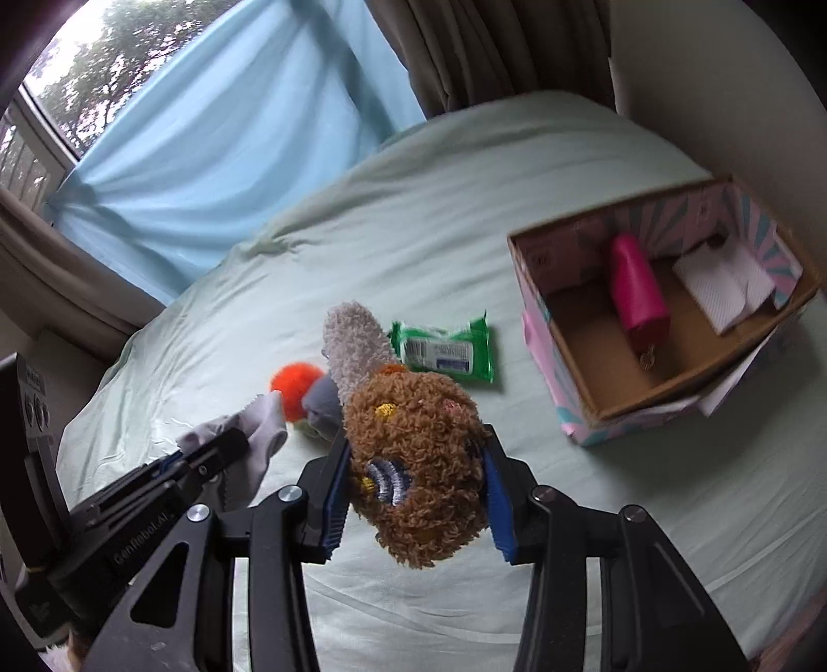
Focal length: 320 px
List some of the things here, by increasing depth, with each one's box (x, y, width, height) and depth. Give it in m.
pink pouch: [606, 233, 64, 135]; 0.207 m
green wipes packet: [390, 314, 104, 69]; 0.305 m
orange pom-pom toy: [270, 362, 55, 61]; 0.334 m

